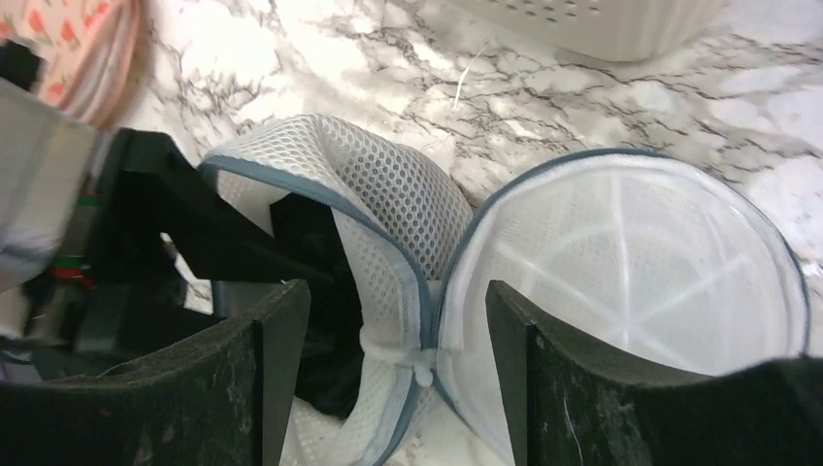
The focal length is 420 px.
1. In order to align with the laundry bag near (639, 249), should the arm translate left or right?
right
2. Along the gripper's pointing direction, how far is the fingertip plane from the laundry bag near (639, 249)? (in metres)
approximately 0.042 m
